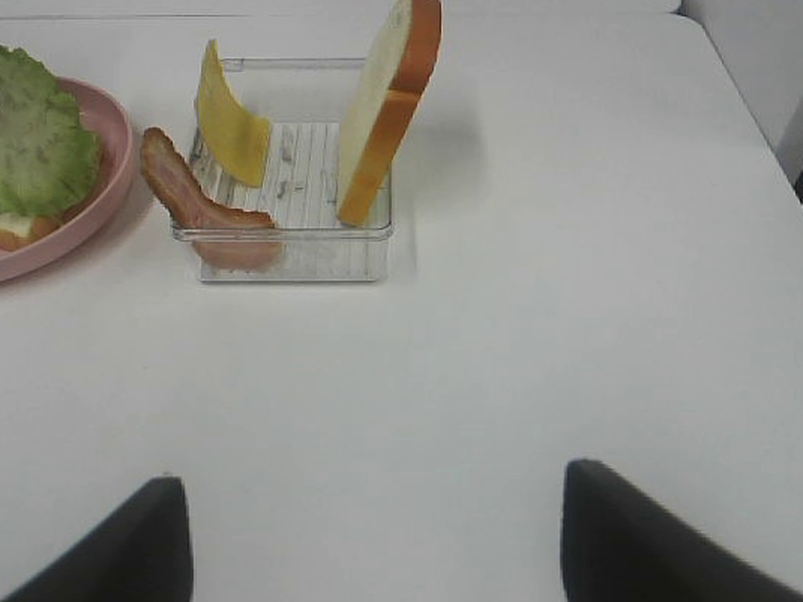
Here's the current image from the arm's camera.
Vertically, in the tool's frame, how far is it from the tool tip's line to the slice @ (403,53) (m)? Answer in JSON. Positive means down.
=> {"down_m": -0.065}
Estimate the distance between the camera and the slice @ (403,53). Use m. Answer in JSON.
=> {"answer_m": 0.403}
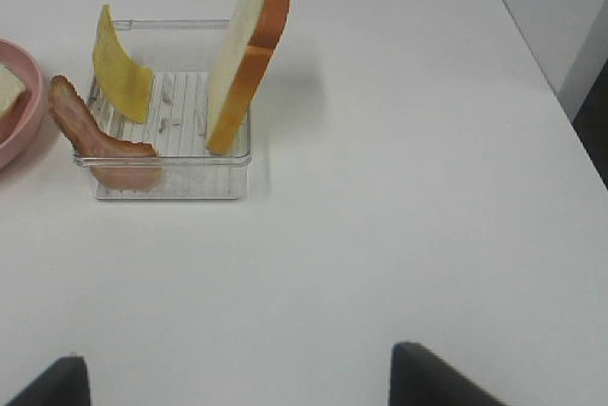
Vertically, in the tool's frame, how far is it from the tool tip's line to the slice @ (259,18) (m)? Answer in JSON. Positive means down.
=> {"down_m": -0.063}
Estimate the distance between the camera and the slice @ (259,18). Use m. Answer in JSON.
=> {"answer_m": 0.400}
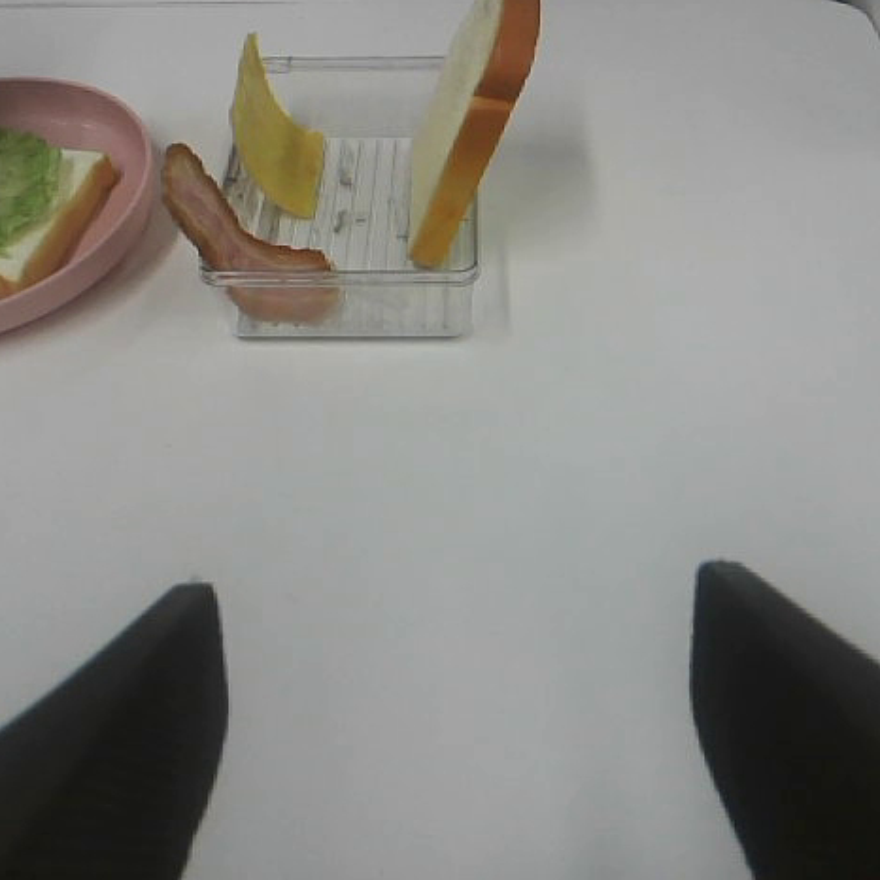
Vertically, in the tool's frame, how far is it from the tool tip's line to the slice @ (491,50) (m)? Answer in JSON. Count down as positive.
=> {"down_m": -0.065}
Estimate the distance between the camera and the slice @ (491,50). Use m. Answer in JSON.
=> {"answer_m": 0.403}
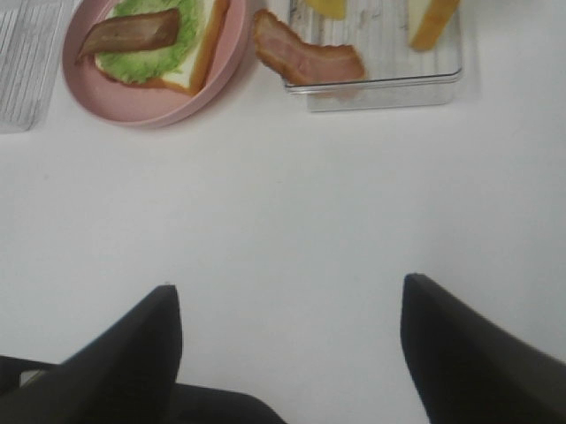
Vertically, in the tool's frame, how far is it from the tool tip's line to the bacon @ (146,31) (m)? Answer in JSON. Use signs: + is down.
=> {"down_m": -0.068}
Estimate the distance between the camera and the slice @ (429,15). Use m. Answer in JSON.
=> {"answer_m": 0.325}
